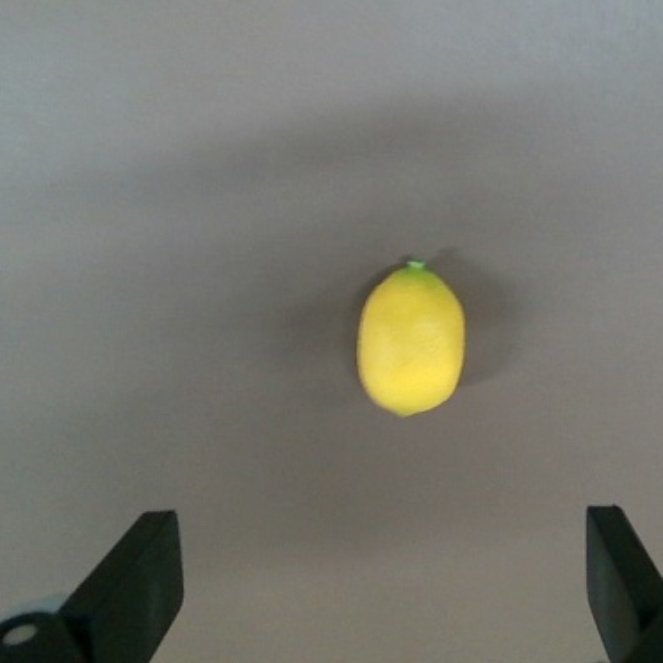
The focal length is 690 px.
To line the gripper up with the oval yellow lemon, it needs to move 0.3 cm right.
Ignoring sideways offset, the oval yellow lemon is ahead of the fingertips along the approach axis by 23.0 cm.
